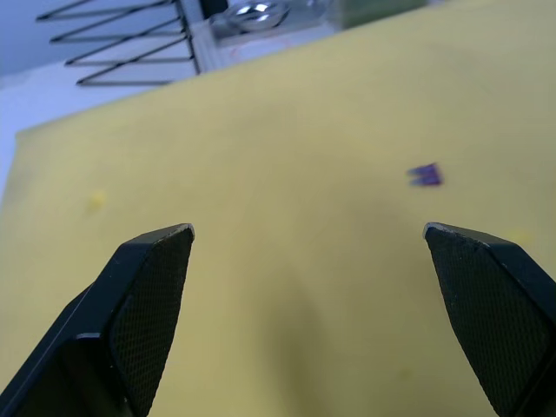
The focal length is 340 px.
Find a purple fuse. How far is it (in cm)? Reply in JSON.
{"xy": [424, 175], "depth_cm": 23.1}
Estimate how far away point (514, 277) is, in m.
0.066
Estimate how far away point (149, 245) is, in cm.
7.4
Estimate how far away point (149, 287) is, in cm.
7.0
